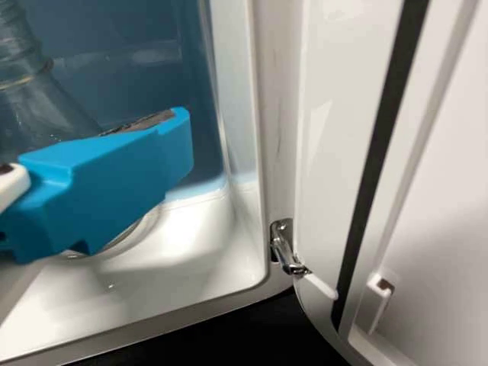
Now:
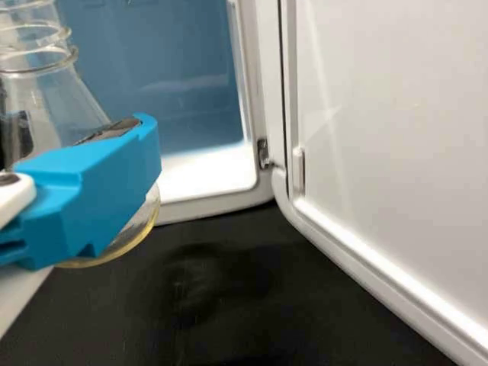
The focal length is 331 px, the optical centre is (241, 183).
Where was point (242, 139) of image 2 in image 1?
[224, 171]
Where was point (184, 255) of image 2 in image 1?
out of view
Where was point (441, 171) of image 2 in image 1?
out of view
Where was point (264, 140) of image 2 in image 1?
[287, 223]
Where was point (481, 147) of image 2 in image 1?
out of view
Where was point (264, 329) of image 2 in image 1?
out of view
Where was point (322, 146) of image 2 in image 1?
[464, 311]
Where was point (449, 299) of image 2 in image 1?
out of view
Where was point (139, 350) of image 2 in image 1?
out of view
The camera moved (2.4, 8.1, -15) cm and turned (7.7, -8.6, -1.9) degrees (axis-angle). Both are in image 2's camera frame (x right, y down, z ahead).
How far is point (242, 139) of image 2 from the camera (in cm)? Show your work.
Same point in image 1: (224, 171)
Lens distortion: small
Without the rotation = (224, 171) rotated by (-7.7, 8.6, 1.9) degrees = (274, 216)
Shift in y = 216 − 139 = 77 px
Pixels from centre = 216 − 183 = 33 px
Depth = (focal length × move down − pixels from centre × move ahead) / shift = (331 × 8.1 − 33 × (-15)) / 77 = (2681.1 − (-495)) / 77 = 3176.1 / 77 = 41.2 cm
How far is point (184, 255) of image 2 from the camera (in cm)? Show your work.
Same point in image 1: out of view, so can't triangulate
Depth ≈ 31.4 cm
